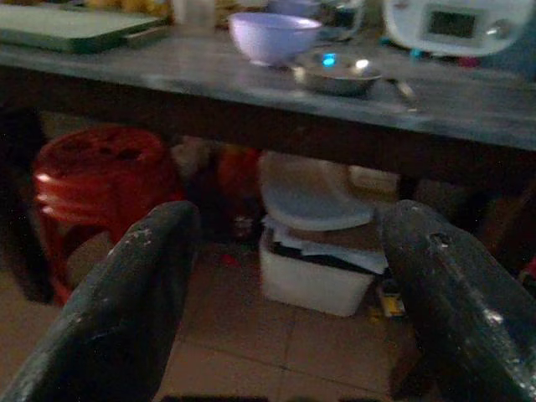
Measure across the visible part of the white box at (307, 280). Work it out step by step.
Physical size ≈ 29.8 cm
Endpoints: (260, 260), (358, 303)
Size in pixels = √((358 − 260)² + (303 − 260)²) = 107 px
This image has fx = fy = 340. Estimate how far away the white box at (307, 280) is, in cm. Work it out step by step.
Distance = focal length × physical size / size in pixels = 340 × 29.8 / 107 = 94.7 cm
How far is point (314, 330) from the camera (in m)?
0.930
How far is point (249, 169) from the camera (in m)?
1.027
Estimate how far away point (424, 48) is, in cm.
74.5
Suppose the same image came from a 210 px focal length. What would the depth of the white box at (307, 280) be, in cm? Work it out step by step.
Distance = focal length × physical size / size in pixels = 210 × 29.8 / 107 = 58.5 cm
